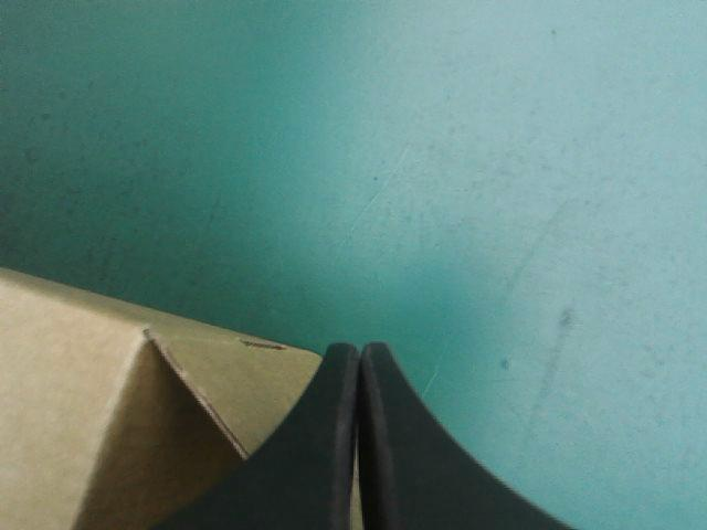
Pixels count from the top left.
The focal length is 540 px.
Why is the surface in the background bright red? The surface isn't red; it is a teal or blue-green color.
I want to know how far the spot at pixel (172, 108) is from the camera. 12.2 inches.
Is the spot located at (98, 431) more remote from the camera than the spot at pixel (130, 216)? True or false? False.
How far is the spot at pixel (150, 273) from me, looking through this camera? 12.2 inches.
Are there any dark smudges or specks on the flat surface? Yes, several marks and specks
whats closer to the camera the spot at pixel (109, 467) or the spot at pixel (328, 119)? The spot at pixel (109, 467).
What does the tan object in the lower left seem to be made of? Brown cardboard
